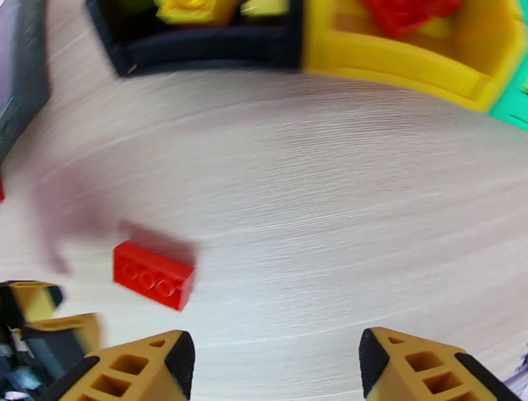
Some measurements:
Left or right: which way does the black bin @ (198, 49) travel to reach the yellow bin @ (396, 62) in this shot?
right
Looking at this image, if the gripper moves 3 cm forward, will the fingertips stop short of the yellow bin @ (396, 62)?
yes
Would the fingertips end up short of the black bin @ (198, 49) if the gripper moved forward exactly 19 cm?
no
